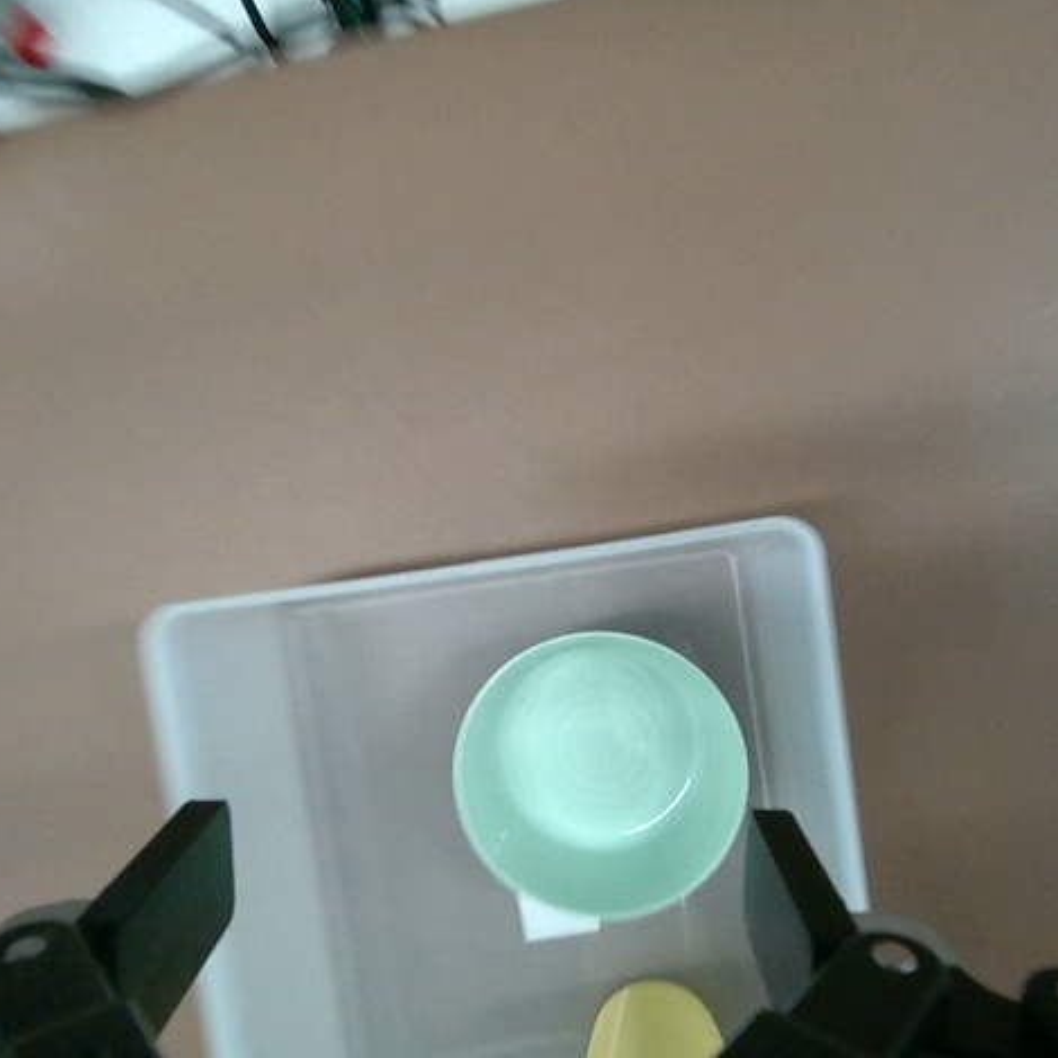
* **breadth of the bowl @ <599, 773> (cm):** 12.4
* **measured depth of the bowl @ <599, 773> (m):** 0.400
